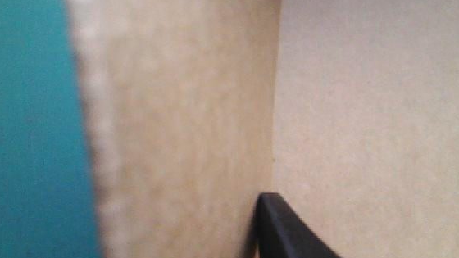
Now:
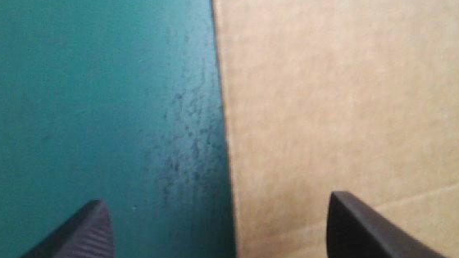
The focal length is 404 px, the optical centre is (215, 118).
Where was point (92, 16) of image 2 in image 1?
[13, 72]
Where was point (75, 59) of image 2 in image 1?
[1, 126]
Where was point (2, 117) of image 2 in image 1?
out of view
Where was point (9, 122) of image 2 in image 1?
out of view
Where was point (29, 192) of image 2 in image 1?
out of view
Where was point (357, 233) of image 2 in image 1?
on the gripper
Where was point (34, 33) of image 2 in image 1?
out of view
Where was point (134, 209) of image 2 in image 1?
out of view
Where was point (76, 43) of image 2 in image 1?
out of view
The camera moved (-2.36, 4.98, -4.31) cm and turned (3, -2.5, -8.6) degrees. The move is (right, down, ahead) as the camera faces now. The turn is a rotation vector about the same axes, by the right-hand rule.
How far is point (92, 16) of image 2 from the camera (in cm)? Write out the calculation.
In image 1: (13, 72)
Lens distortion: small
Corrected for the turn = (13, 72) rotated by (-3, 2.5, 8.6) degrees = (43, 66)
Disparity in y = 66 − 16 = 50 px
Pixels from centre = 66 − 118 = -52 px
Depth = (focal length × move down − pixels from centre × move ahead) / disparity = (404 × 4.98 − (-52) × (-4.31)) / 50 = (2011.92 − 224.12) / 50 = 1787.8 / 50 = 35.8 cm
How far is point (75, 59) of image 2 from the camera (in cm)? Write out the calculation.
In image 1: (1, 126)
Lens distortion: small
Corrected for the turn = (1, 126) rotated by (-3, 2.5, 8.6) degrees = (23, 117)
Disparity in y = 117 − 59 = 58 px
Pixels from centre = 117 − 118 = -1 px
Depth = (focal length × move down − pixels from centre × move ahead) / disparity = (404 × 4.98 − (-1) × (-4.31)) / 58 = (2011.92 − 4.31) / 58 = 2007.61 / 58 = 34.6 cm
